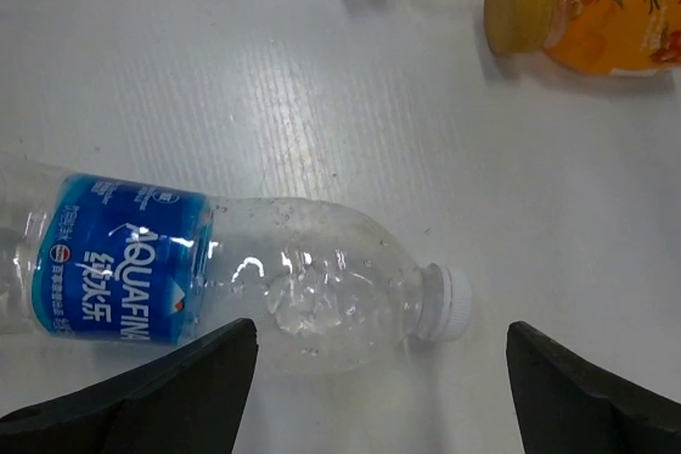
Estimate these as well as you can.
> Which way should I jog the tool to line it up with the short orange bottle, left or right?
Right.
> What is the remaining forward travel for the fingers to reach the short orange bottle?
Roughly 14.5 cm.
